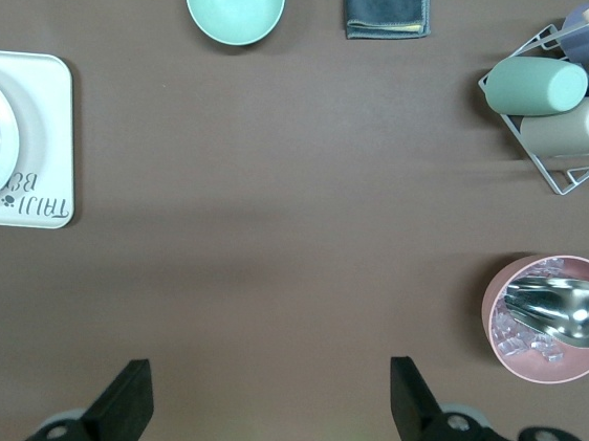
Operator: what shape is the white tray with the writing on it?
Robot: it looks rectangular with rounded corners, though part of it is out of view.
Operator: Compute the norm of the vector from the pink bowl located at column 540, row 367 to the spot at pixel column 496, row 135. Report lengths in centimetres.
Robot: 36.4
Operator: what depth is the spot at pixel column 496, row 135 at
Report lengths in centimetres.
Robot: 62.1
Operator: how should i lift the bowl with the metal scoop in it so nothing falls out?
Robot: keep it level, grip the sides
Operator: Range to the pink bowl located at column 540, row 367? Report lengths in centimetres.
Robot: 61.6
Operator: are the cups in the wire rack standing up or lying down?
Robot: lying on their sides
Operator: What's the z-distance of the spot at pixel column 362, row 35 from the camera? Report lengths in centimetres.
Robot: 59.5
